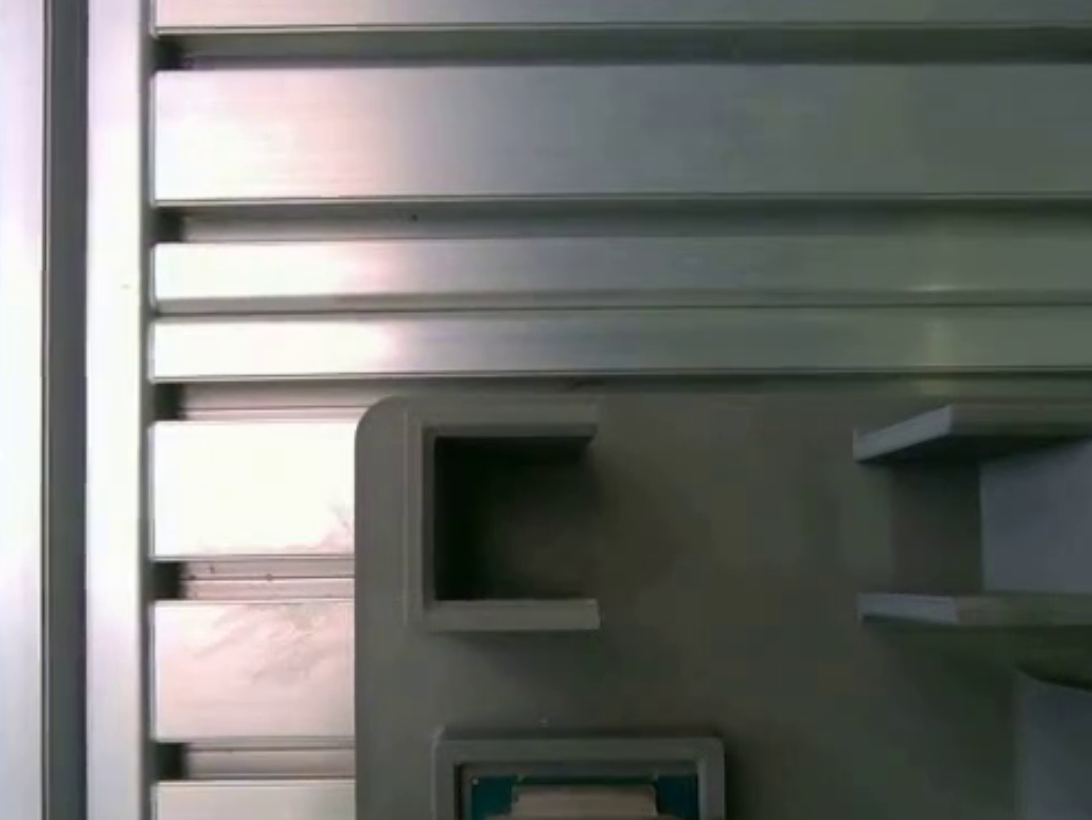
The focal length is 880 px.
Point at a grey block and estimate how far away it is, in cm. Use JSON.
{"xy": [1053, 530], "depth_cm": 16.5}
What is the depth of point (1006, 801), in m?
0.186
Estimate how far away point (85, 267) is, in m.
0.197
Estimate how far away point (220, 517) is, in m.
0.195
